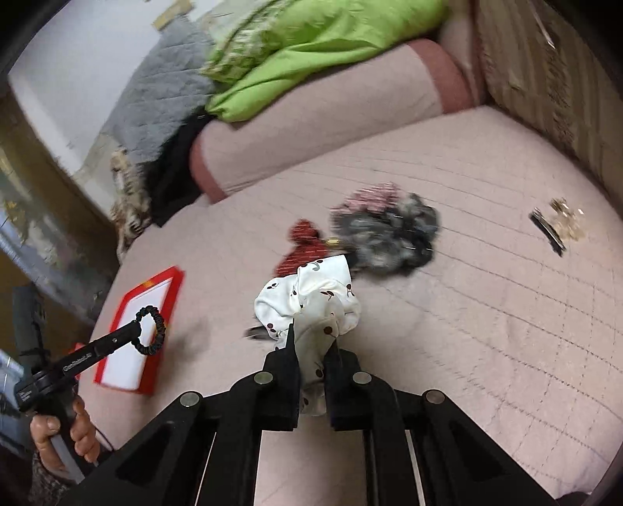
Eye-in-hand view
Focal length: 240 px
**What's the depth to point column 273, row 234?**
38.2 cm

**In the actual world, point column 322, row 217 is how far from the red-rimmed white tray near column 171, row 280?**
31.0 cm

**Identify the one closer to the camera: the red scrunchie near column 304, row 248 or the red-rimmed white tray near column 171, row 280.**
the red scrunchie

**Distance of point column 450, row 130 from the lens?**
34.3 cm

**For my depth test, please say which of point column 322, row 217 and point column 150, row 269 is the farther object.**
point column 150, row 269

